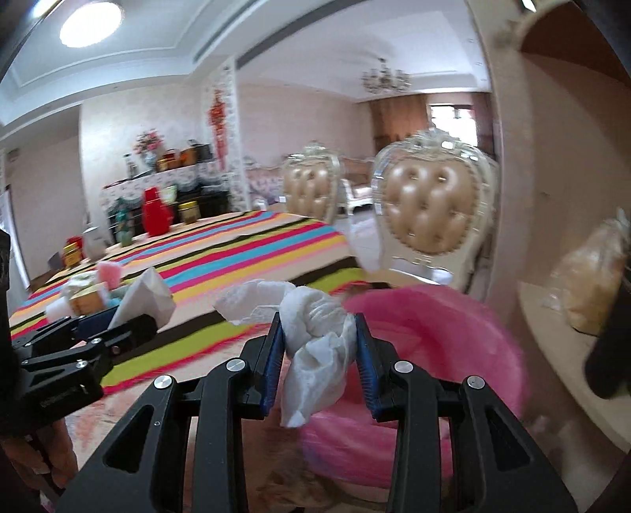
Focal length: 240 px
[INFO] depth of point column 169, row 169: 239 centimetres
[INFO] point column 338, row 356 distance from viewpoint: 9 centimetres
[INFO] depth difference (point column 215, row 196 farther than point column 389, row 249): 169 centimetres
